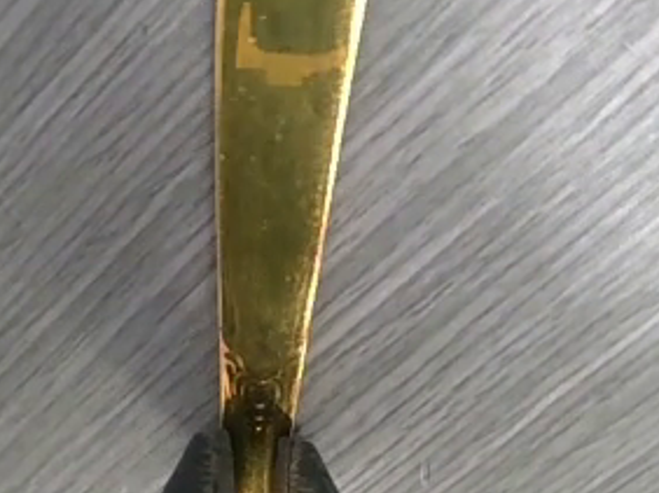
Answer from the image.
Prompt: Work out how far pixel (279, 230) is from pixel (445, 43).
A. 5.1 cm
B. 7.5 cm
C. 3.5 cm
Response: C. 3.5 cm

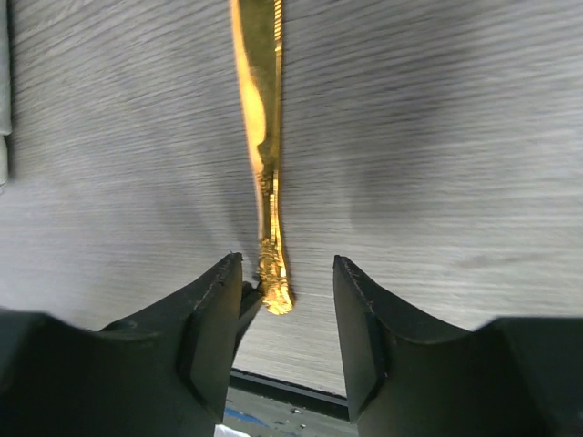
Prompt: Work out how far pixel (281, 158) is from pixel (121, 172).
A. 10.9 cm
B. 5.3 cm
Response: A. 10.9 cm

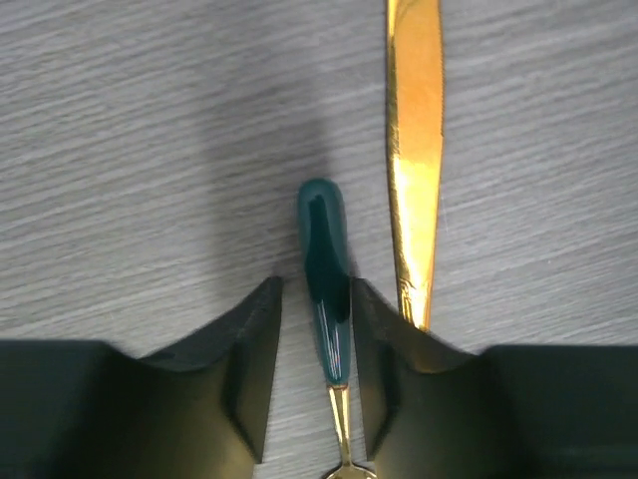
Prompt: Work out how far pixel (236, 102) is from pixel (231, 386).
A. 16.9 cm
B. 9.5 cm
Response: B. 9.5 cm

